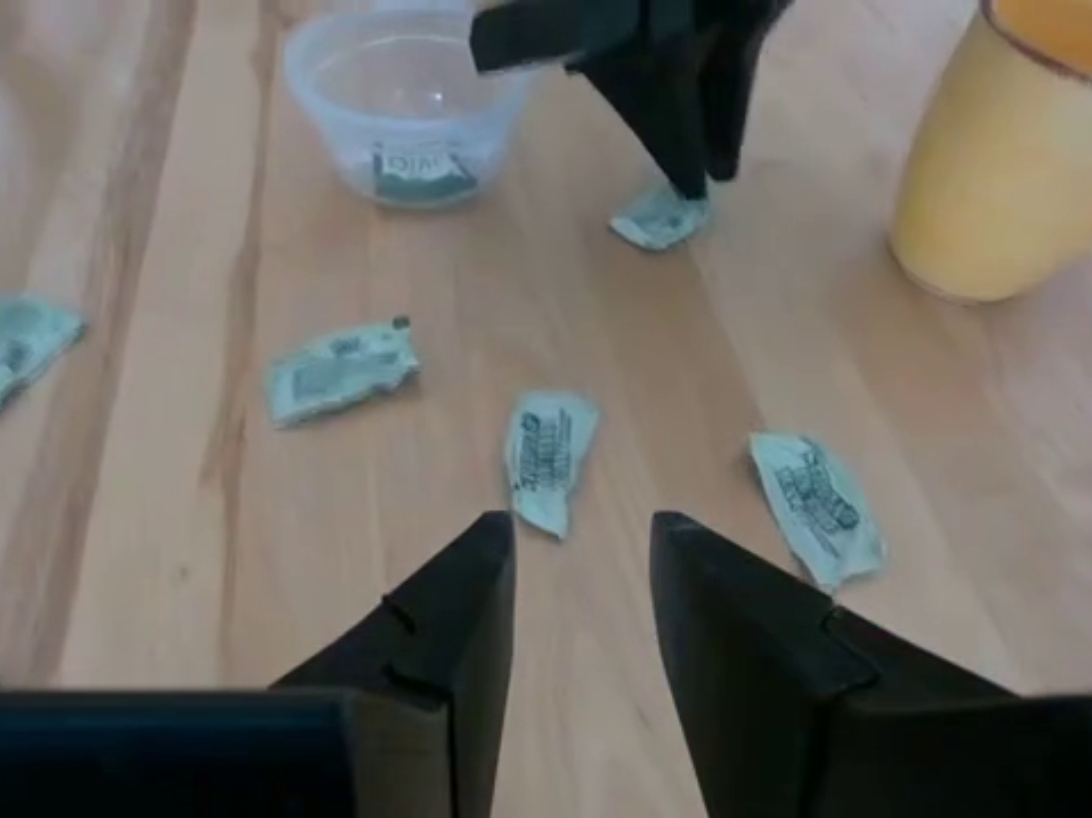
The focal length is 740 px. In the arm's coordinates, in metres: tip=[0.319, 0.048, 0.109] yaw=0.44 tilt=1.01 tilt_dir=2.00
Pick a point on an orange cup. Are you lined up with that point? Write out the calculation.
Orange cup: pixel (1084, 94)
Going straight down, the gripper lands at: (544, 742)
Offset right in the image ≈ 0.170 m
Offset up in the image ≈ 0.169 m
Image right, in the arm's axes = (cos(yaw), sin(yaw)) = (cos(0.44), sin(0.44)) = (0.905, 0.426)
Image up, in the arm's axes = (-sin(yaw), cos(yaw)) = (-0.426, 0.905)
Move = offset right * image right + offset up * image up = 0.170 * (0.905, 0.426) + 0.169 * (-0.426, 0.905) = (0.082, 0.225) m
Goal = tip + move = (0.319, 0.048) + (0.082, 0.225) = (0.401, 0.273) m
Distance to move = sqrt(0.082^2 + 0.225^2) = 0.239 m
Lined up (within 0.02 m)? 0.239 >= 0.02, so no
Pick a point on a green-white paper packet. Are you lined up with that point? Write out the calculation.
Green-white paper packet: pixel (557, 418)
Going straight down, the gripper lands at: (544, 742)
Offset right in the image ≈ 0.007 m
Offset up in the image ≈ 0.109 m
Image right, in the arm's axes = (cos(yaw), sin(yaw)) = (cos(0.44), sin(0.44)) = (0.905, 0.426)
Image up, in the arm's axes = (-sin(yaw), cos(yaw)) = (-0.426, 0.905)
Move = offset right * image right + offset up * image up = 0.007 * (0.905, 0.426) + 0.109 * (-0.426, 0.905) = (-0.040, 0.102) m
Goal = tip + move = (0.319, 0.048) + (-0.040, 0.102) = (0.279, 0.150) m
Distance to move = sqrt((-0.040)^2 + 0.102^2) = 0.110 m
Lined up (within 0.02 m)? 0.110 >= 0.02, so no
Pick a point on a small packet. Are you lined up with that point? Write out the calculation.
Small packet: pixel (30, 331)
Going straight down, the gripper lands at: (544, 742)
Offset right in the image ≈ -0.194 m
Offset up in the image ≈ 0.143 m
Image right, in the arm's axes = (cos(yaw), sin(yaw)) = (cos(0.44), sin(0.44)) = (0.905, 0.426)
Image up, in the arm's axes = (-sin(yaw), cos(yaw)) = (-0.426, 0.905)
Move = offset right * image right + offset up * image up = -0.194 * (0.905, 0.426) + 0.143 * (-0.426, 0.905) = (-0.236, 0.047) m
Goal = tip + move = (0.319, 0.048) + (-0.236, 0.047) = (0.083, 0.095) m
Distance to move = sqrt((-0.236)^2 + 0.047^2) = 0.241 m
Lined up (within 0.02 m)? 0.241 >= 0.02, so no
